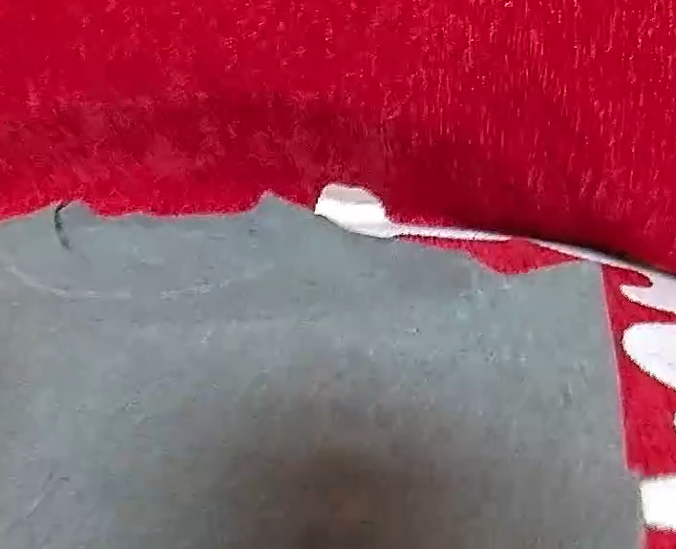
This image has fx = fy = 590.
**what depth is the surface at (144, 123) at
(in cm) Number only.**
30.0

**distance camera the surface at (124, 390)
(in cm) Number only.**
19.6

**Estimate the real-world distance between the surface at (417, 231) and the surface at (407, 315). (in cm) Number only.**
9.7

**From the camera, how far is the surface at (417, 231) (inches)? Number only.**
12.5

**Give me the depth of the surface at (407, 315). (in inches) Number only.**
9.1

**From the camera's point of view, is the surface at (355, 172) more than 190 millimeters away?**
yes

